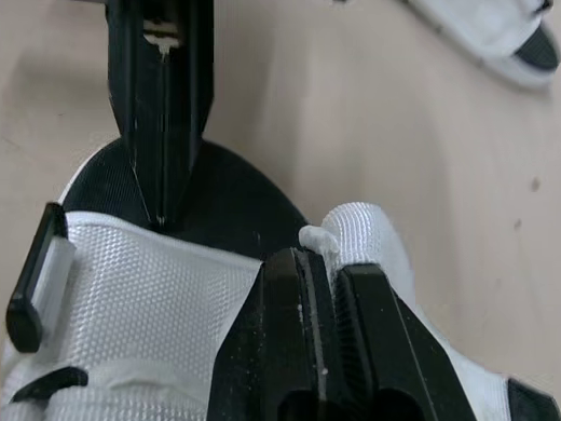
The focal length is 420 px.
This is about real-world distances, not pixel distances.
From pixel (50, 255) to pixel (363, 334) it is 6.7 centimetres.
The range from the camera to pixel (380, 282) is 7.3 centimetres.
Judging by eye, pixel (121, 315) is 9.4 centimetres from the camera.
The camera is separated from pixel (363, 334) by 6.3 centimetres.
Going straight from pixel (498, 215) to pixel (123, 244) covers 20.1 centimetres.
